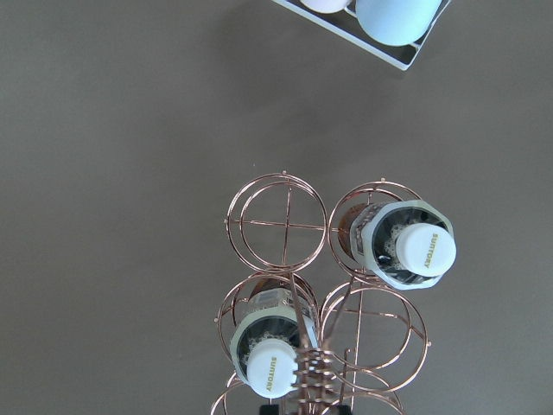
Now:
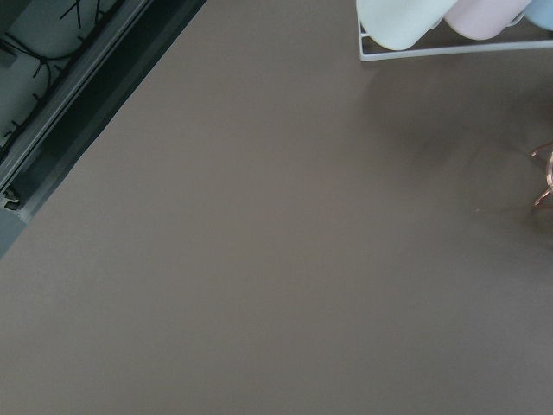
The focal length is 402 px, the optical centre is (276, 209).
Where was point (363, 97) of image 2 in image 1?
out of view
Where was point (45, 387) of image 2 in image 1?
out of view
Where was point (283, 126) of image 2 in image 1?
out of view
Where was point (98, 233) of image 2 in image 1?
out of view
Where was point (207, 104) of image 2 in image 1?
out of view
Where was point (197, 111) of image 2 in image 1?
out of view
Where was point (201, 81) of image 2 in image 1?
out of view
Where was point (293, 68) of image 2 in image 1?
out of view
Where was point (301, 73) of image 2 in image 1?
out of view
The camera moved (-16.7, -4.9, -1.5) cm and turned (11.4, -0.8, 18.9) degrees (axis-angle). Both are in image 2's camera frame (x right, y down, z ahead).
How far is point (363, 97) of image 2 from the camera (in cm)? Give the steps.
In image 1: out of view, so can't triangulate
Depth ≈ 53.6 cm
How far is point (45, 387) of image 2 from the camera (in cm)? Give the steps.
In image 1: out of view, so can't triangulate
Depth ≈ 52.5 cm
